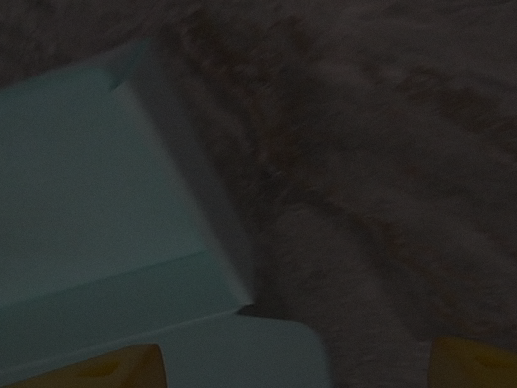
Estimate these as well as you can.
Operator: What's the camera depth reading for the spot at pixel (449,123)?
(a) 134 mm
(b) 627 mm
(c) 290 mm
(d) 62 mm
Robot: c
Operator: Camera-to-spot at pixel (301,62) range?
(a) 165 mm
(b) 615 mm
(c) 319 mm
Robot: c
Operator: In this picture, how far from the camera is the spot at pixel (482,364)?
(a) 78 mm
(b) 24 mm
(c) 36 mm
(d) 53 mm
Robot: a
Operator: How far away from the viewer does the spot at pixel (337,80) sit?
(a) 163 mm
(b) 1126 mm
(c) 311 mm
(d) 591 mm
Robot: c
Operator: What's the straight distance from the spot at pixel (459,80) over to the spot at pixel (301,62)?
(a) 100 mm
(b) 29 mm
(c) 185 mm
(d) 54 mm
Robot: a
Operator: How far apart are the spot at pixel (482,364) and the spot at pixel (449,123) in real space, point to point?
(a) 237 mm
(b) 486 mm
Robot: a
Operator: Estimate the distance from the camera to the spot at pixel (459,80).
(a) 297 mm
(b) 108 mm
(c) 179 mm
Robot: a
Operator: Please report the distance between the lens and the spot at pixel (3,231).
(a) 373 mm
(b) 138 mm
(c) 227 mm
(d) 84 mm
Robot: c
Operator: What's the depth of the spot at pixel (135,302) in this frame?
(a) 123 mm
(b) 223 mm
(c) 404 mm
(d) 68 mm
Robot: b
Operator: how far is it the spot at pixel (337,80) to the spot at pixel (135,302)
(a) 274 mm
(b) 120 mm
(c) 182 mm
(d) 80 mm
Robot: c
